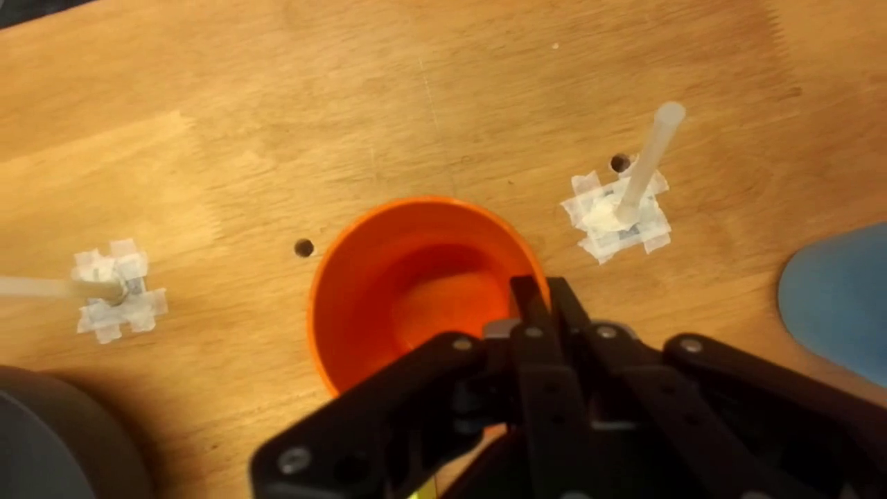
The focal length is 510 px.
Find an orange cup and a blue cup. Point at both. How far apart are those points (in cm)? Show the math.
Orange cup: pixel (409, 277), depth ≈ 21.5 cm
Blue cup: pixel (838, 305), depth ≈ 18.8 cm
Offset in the image plane ≈ 16.1 cm
Depth offset = 21.5 − 18.8 = 2.7 cm
Distance = √(offset in the image plane² + depth offset²) = √(16.1² + 2.7²) = 16.3 cm
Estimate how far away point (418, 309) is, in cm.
22.3
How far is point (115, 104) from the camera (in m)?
0.260
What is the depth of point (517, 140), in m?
0.247
